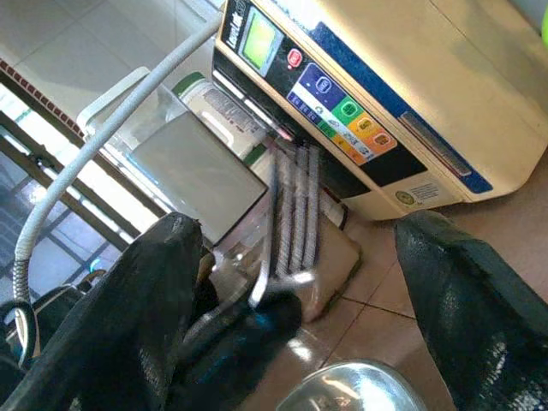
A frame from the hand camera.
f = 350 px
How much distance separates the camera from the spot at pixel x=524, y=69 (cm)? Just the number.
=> 26
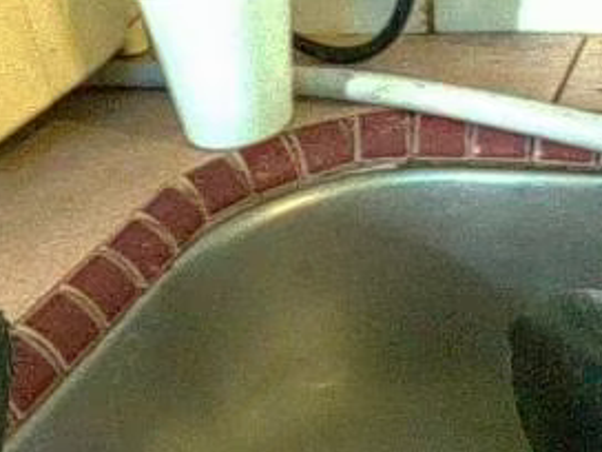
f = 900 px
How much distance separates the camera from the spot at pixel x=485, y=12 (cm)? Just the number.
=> 34
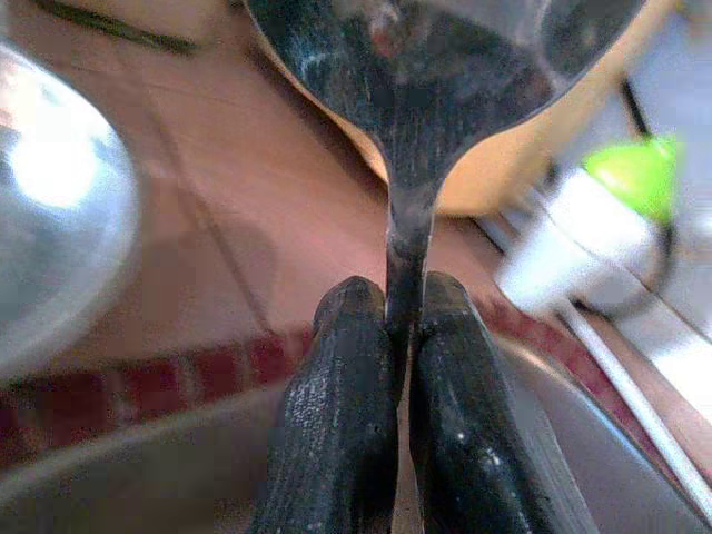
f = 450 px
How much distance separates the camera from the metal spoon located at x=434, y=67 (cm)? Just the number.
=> 7
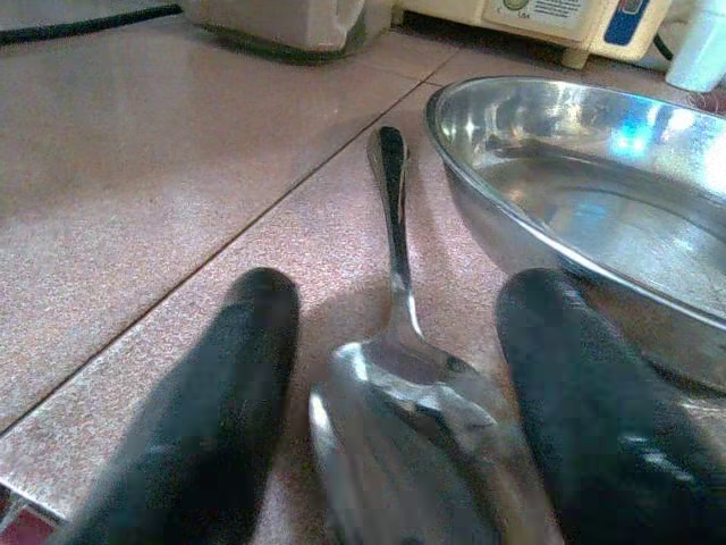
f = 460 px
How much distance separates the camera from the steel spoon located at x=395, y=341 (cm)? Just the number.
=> 12
